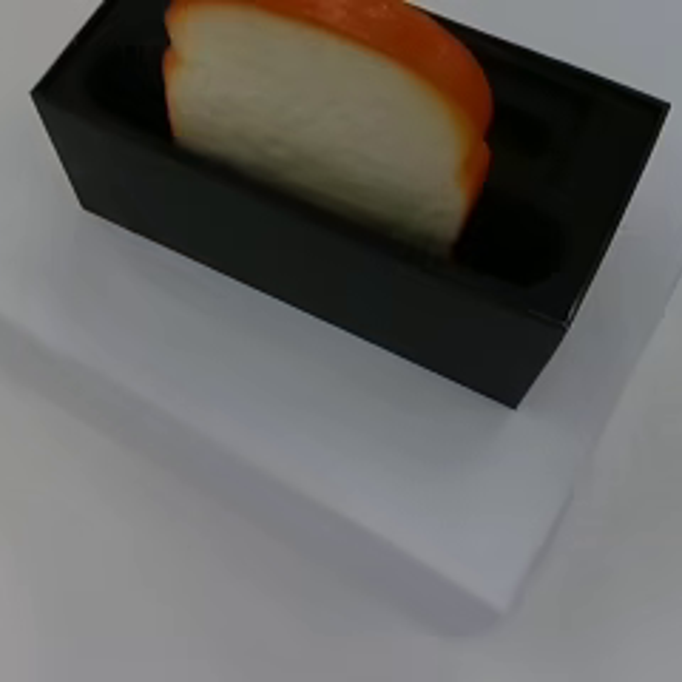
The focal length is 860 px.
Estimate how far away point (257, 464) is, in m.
0.31
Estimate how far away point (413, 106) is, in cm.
23.8
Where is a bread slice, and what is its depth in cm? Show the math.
Position in the image: (350, 103)
Edge pixels: (169, 26), (486, 153)
Apparent size = √((486 − 169)² + (153 − 26)²) = 341 px
Real size ≈ 9.7 cm
Distance = focal length × real size / apparent size = 860 × 9.7 / 341 = 24.5 cm
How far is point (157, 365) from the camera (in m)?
0.33
